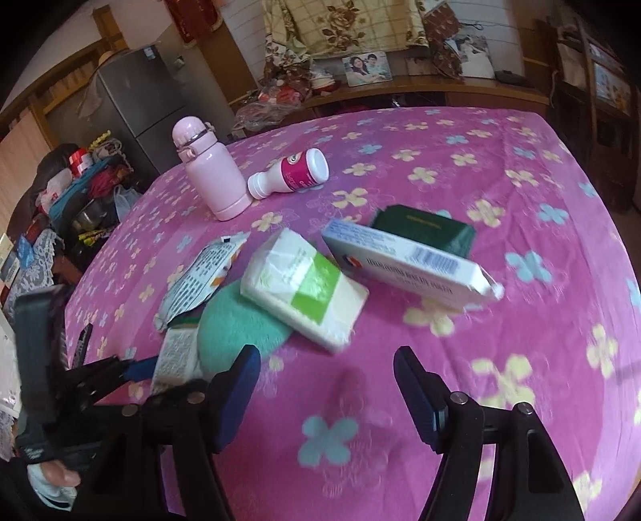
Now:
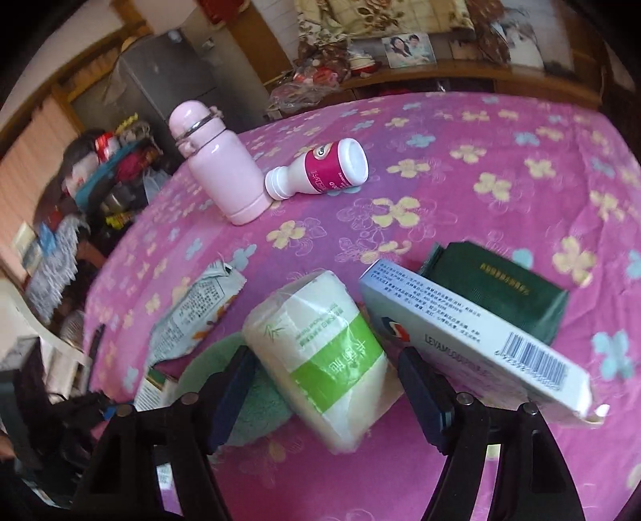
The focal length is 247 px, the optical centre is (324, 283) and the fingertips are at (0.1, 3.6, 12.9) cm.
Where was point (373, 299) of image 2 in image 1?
[333, 245]
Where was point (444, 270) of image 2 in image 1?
[382, 223]
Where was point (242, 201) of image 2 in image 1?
[229, 199]
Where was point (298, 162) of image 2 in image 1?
[274, 168]
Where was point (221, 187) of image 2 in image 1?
[213, 188]
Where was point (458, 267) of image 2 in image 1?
[392, 220]
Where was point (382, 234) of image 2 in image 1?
[341, 213]
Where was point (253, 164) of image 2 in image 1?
[238, 170]
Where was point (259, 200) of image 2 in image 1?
[243, 199]
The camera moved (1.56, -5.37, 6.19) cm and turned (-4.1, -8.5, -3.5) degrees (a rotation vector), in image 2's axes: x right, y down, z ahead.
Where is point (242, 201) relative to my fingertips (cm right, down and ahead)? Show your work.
Match in image 1: (229, 199)
Lens distortion: too large to triangulate
Depth by eye ~ 26.0 cm
Right of the camera ~ -9.4 cm
Down from the camera ~ -9.3 cm
From the fingertips = (right, down, depth) - fingertips = (-9.4, -9.3, 26.0) - (0.1, 3.6, 12.9) = (-9.5, -12.9, 13.1) cm
Between the fingers? no
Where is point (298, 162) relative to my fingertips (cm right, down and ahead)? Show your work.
Match in image 1: (274, 168)
Lens distortion: too large to triangulate
Depth by eye ~ 22.7 cm
Right of the camera ~ -2.7 cm
Down from the camera ~ -12.1 cm
From the fingertips = (right, down, depth) - fingertips = (-2.7, -12.1, 22.7) - (0.1, 3.6, 12.9) = (-2.8, -15.7, 9.8) cm
Between the fingers? no
